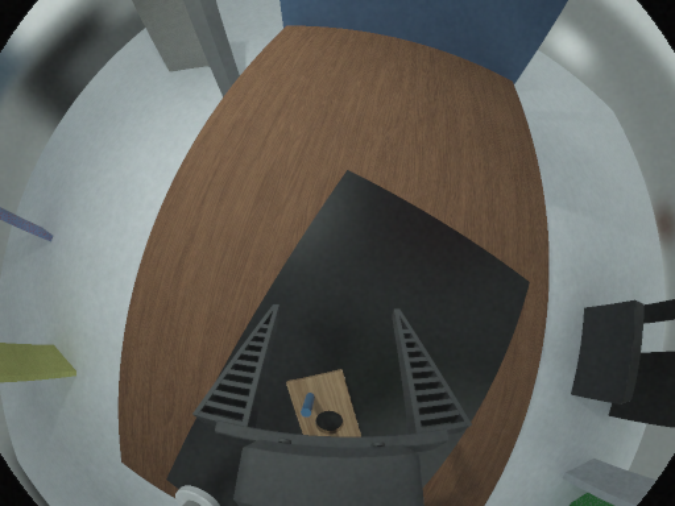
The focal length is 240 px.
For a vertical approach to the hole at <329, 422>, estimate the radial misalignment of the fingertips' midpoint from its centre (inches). 6.1
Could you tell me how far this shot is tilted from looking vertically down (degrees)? 14
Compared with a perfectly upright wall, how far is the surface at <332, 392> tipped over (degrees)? 90
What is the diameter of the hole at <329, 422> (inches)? 1.5
